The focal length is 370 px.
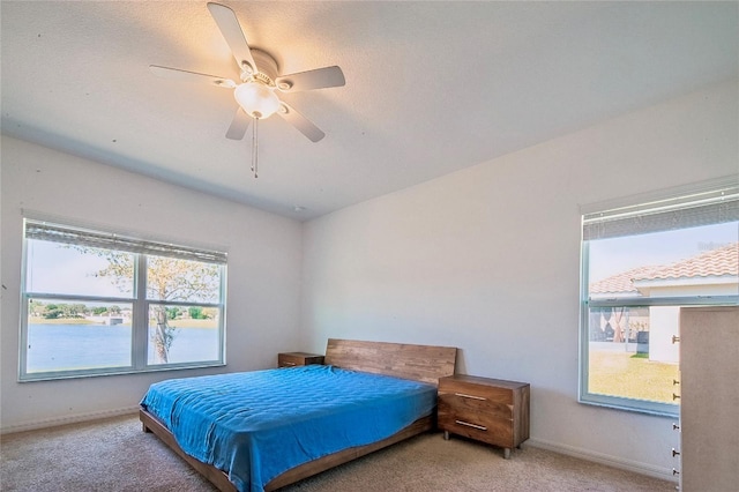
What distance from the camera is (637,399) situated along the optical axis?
8.92ft

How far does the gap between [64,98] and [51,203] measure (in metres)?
1.44

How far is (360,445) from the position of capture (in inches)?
108

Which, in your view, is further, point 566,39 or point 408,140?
point 408,140

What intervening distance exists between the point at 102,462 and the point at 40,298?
6.09 feet

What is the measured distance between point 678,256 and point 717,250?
214 millimetres

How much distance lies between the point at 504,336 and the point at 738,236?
180 centimetres

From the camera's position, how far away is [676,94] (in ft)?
8.63

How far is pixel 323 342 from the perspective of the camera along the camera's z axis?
5.41 meters

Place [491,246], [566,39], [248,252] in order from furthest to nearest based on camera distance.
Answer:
[248,252]
[491,246]
[566,39]

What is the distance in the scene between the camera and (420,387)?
3.49m

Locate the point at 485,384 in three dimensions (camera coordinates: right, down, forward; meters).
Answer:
(0.99, 1.18, 3.16)

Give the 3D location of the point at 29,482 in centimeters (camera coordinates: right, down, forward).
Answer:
(-222, 154, 242)

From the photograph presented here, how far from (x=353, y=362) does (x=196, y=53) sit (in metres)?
3.70

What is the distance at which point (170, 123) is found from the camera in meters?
3.04

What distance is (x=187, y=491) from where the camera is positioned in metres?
2.35

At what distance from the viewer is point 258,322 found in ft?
17.3

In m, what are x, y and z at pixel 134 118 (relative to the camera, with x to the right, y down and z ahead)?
(-1.89, -1.02, 2.98)

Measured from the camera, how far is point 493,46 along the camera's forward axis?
2135mm

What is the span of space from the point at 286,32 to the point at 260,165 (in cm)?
200

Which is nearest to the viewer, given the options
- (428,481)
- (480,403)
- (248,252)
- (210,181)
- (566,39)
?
(566,39)

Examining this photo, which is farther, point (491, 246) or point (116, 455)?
point (491, 246)

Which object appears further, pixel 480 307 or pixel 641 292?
pixel 480 307
